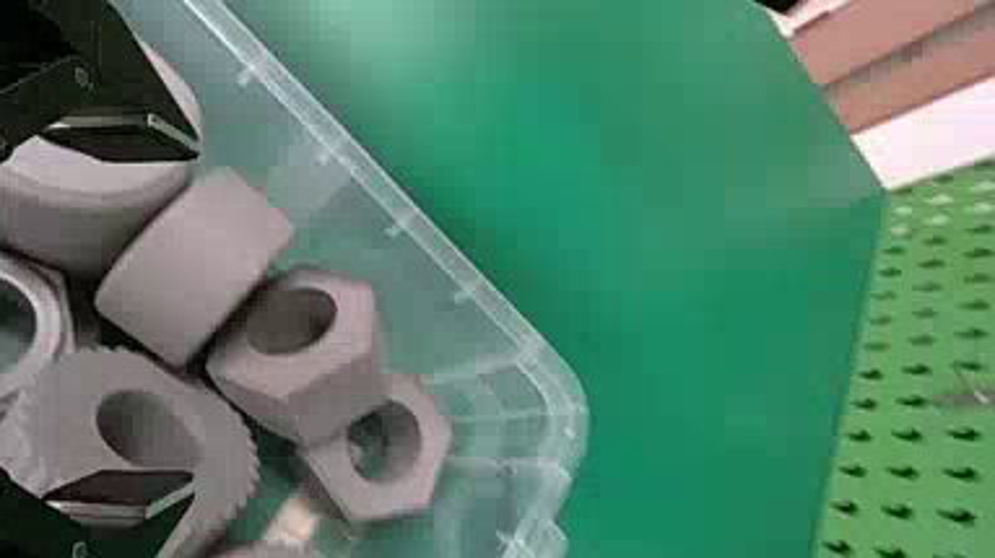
Operator: Before I do anything, I need to know how wide the gray block at (185, 273) is. (in mm) A rough figure will do. Tell me briefly.
Robot: 50 millimeters
Operator: Please estimate the real-world length of the gray block at (185, 273), taking its longest visible dimension. (in mm) A rough figure will do. Tell me briefly.
Robot: Somewhere around 90 millimeters.
Operator: Give the depth of the gray gear at (110, 413) relative to the camera. (in mm) A rough figure will do. Tell me briefly.
Robot: About 259 millimeters.
